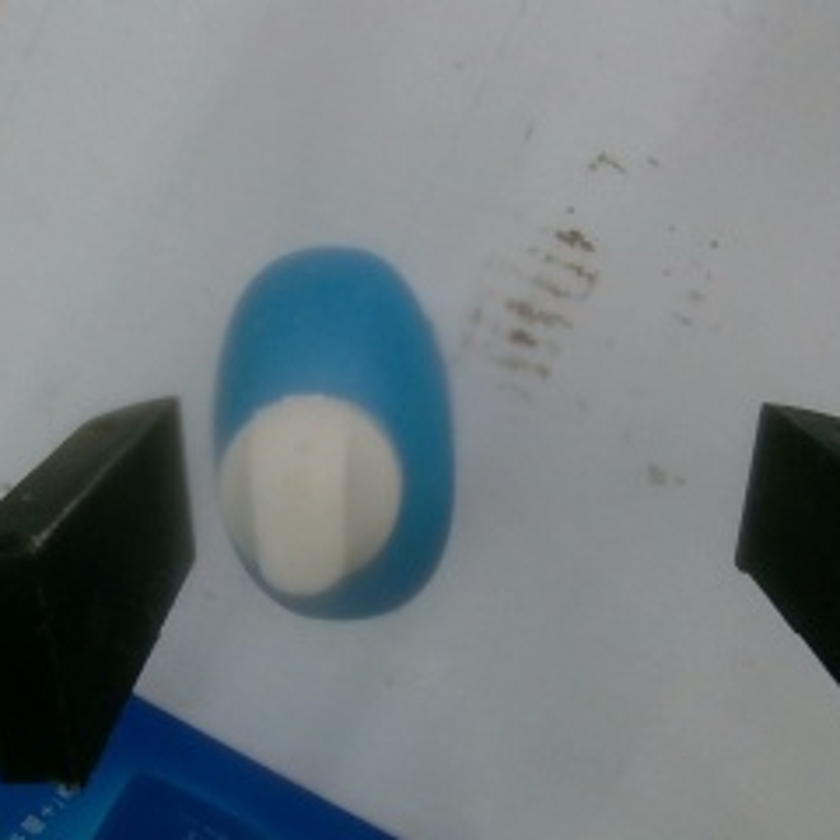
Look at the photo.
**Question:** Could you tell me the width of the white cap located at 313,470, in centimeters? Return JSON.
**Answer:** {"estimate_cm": 3.3}

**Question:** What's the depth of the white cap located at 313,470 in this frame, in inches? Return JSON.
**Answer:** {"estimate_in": 5.1}

